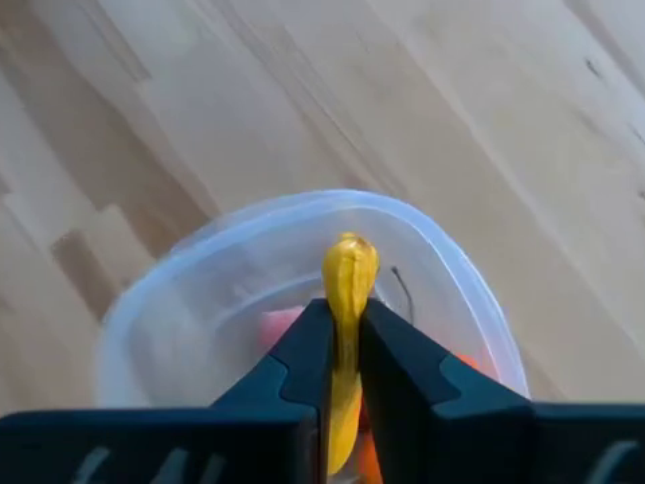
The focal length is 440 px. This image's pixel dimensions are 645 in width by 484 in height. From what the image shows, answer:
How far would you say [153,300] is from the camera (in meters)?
0.224

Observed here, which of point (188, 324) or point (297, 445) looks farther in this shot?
point (188, 324)

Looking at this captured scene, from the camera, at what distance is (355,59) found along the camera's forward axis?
0.245 metres

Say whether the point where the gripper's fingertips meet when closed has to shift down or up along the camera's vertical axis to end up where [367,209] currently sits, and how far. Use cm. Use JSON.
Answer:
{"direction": "up", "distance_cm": 3.7}

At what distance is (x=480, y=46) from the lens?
9.80 inches

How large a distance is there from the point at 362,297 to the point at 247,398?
4.3 centimetres

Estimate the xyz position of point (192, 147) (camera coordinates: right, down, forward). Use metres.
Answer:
(-0.070, -0.051, 0.233)

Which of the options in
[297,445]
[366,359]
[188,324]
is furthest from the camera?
[188,324]

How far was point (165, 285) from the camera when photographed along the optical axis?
0.224m

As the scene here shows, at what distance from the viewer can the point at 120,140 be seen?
232mm

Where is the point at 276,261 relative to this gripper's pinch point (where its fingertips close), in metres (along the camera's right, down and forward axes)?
(-0.030, -0.009, 0.117)

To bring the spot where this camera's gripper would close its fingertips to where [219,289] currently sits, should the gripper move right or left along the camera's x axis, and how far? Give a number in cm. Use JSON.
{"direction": "left", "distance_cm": 5.9}

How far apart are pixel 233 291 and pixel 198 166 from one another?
0.229 feet

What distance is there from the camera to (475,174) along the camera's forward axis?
24.1 cm

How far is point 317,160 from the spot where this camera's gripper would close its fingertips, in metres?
0.141

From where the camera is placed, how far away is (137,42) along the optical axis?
24.1 cm

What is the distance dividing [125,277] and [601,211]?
0.258 metres

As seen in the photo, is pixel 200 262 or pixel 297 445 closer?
pixel 297 445

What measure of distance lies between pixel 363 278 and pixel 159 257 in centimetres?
16.0

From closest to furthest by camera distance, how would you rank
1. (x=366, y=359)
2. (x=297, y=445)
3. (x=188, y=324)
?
(x=297, y=445) < (x=366, y=359) < (x=188, y=324)

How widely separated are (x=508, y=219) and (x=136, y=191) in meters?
0.201

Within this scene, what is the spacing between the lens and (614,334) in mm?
235

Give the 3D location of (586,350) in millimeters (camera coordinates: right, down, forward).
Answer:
(138, 57, 233)

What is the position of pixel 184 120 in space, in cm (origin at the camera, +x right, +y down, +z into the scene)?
(-7.5, -6.6, 23.5)

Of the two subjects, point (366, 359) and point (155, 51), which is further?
point (155, 51)

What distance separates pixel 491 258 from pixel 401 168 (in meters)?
0.068

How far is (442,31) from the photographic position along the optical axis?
24.9cm
